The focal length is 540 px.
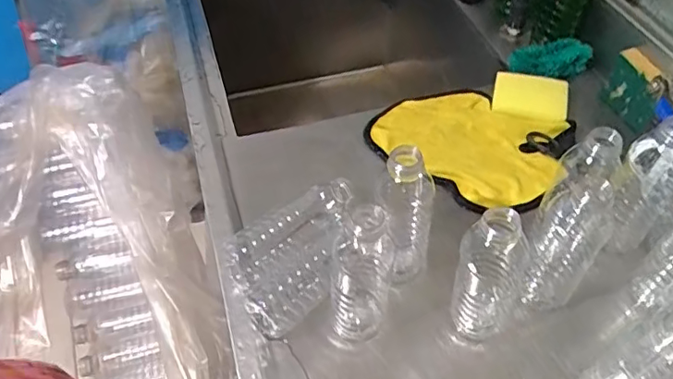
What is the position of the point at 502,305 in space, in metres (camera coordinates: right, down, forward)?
(0.171, 0.120, 0.557)

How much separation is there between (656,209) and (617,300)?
0.108m

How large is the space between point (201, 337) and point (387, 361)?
32.8cm

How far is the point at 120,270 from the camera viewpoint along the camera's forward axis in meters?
0.869

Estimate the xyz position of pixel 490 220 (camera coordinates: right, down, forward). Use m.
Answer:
(0.130, 0.026, 0.456)

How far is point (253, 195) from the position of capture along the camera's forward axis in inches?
31.61

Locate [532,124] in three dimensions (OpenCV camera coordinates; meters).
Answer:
(0.266, -0.088, 0.731)

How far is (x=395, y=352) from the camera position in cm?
56.5

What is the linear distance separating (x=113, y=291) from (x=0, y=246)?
195mm

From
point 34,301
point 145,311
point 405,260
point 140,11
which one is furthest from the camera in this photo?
point 140,11

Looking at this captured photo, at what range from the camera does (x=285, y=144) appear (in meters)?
0.760

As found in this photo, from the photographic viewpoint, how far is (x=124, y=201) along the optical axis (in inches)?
32.10

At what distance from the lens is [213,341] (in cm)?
78.0

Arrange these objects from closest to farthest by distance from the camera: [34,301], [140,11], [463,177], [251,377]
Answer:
[251,377] < [463,177] < [34,301] < [140,11]

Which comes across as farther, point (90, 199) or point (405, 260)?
point (90, 199)

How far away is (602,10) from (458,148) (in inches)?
12.48

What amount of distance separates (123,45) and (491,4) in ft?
3.236

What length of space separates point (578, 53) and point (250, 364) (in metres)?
0.645

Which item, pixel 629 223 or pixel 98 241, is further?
pixel 98 241

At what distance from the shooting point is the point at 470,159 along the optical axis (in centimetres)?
70.5

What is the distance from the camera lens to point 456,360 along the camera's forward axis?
0.556m

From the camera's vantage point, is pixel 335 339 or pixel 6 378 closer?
pixel 6 378

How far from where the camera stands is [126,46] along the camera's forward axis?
145.0cm
